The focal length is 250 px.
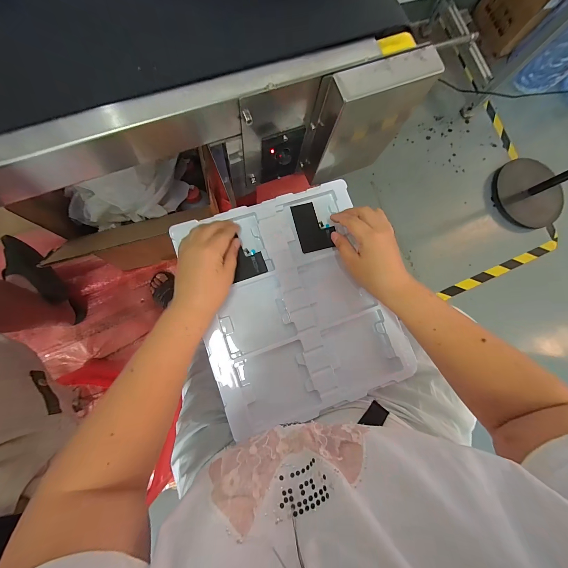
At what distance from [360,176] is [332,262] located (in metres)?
0.854

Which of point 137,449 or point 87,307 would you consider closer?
point 137,449

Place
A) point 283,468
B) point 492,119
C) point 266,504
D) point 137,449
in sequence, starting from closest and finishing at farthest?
point 266,504, point 283,468, point 137,449, point 492,119

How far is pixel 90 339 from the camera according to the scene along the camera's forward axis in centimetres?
88.7

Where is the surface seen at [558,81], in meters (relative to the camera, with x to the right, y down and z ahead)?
(1.281, -0.946, 1.153)

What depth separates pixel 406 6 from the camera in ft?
3.819

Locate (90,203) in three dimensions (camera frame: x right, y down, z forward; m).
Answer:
(-0.480, -0.199, 0.610)

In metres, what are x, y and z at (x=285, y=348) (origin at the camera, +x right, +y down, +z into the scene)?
(0.003, 0.093, 0.355)

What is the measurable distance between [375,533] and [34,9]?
0.746 meters

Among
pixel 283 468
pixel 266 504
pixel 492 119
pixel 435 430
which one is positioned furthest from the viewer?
pixel 492 119

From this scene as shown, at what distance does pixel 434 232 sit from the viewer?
1.071m

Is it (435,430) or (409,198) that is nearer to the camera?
(435,430)

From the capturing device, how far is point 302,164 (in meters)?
0.393

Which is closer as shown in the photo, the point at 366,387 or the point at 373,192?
the point at 366,387

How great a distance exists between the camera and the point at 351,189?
104.7 centimetres

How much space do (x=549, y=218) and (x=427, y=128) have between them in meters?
0.696

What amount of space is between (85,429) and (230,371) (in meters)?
0.159

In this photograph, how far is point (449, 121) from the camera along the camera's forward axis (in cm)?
116.0

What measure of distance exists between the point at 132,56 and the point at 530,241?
1597 mm

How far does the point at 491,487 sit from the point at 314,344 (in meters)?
0.222

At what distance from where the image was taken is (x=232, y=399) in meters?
0.332

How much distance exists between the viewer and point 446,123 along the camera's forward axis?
1.158 m

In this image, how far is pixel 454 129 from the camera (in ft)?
3.789
